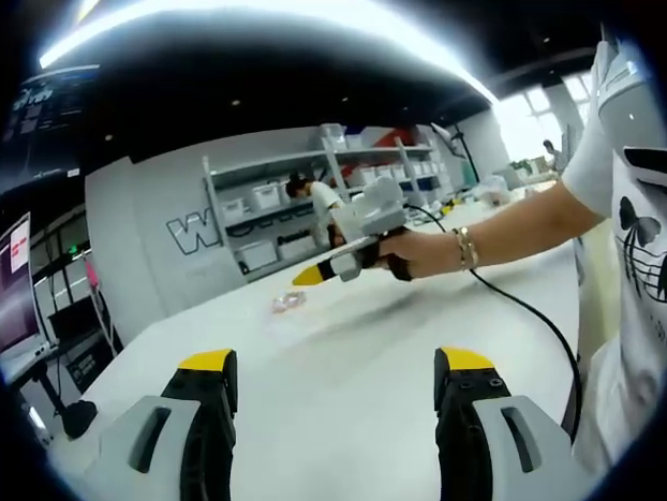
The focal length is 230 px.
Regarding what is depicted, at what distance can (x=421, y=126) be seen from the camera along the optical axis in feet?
15.028

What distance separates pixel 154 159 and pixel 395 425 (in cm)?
389.9

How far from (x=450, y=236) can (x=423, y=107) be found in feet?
17.338

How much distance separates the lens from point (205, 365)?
84 millimetres

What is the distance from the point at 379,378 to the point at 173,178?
360.9 cm

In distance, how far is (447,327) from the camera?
0.724ft

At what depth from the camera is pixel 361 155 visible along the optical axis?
11.168 feet

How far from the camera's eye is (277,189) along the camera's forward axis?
8.990 ft

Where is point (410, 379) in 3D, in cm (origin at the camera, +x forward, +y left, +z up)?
(16.8, -6.7, -11.2)

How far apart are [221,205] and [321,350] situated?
2822 mm

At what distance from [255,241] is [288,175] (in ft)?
3.566

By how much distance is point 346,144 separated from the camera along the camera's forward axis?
3.236 meters

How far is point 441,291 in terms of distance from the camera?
320mm

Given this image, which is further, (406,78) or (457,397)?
(406,78)

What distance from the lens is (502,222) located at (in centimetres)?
23.9

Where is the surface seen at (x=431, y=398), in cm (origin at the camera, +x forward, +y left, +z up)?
(13.5, -7.5, -11.3)

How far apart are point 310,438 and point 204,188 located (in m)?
3.487

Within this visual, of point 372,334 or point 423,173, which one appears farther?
point 423,173

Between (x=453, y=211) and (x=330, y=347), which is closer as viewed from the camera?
(x=330, y=347)

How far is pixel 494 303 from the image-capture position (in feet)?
0.723

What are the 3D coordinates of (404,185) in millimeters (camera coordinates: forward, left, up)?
(3977, -1325, 1221)

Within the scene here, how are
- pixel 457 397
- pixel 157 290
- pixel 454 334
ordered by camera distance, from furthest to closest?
pixel 157 290, pixel 454 334, pixel 457 397

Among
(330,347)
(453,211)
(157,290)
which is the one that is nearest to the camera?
(330,347)
